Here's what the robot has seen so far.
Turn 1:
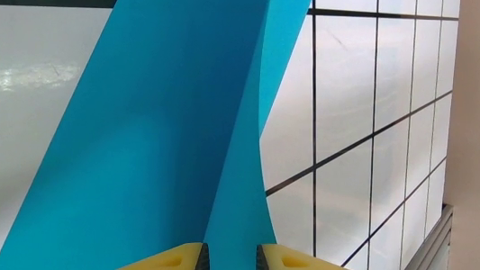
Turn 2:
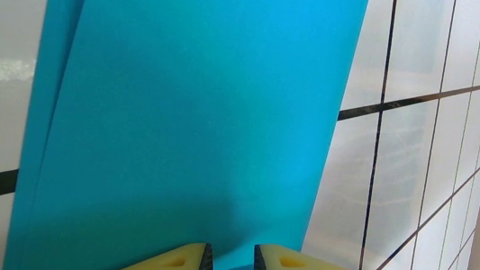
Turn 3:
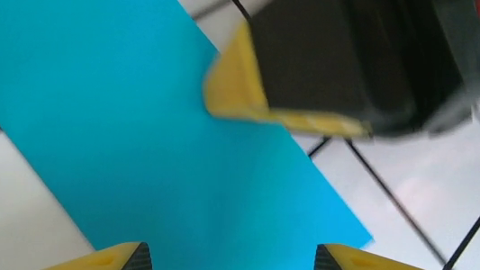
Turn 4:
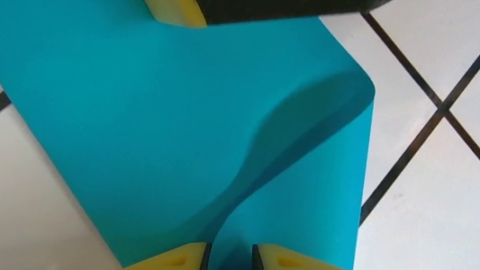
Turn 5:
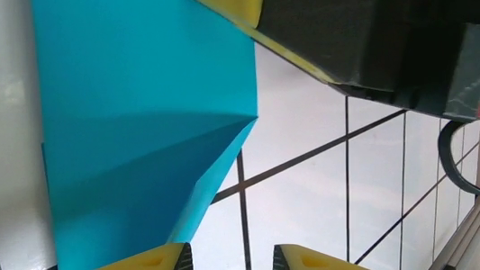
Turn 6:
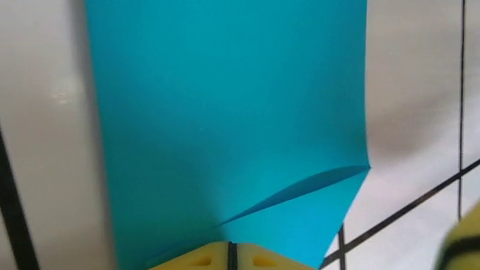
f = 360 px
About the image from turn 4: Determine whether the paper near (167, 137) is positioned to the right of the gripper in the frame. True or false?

False

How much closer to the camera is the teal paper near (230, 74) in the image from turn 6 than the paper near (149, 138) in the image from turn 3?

61 millimetres

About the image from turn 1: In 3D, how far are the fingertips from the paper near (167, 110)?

71 millimetres

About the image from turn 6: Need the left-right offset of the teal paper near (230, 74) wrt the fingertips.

Left: 1 millimetre

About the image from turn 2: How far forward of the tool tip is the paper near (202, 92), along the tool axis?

12 millimetres

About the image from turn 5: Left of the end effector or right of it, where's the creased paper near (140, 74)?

Left

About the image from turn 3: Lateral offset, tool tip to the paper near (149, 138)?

Left: 37 millimetres

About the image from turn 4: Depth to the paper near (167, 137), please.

106 millimetres

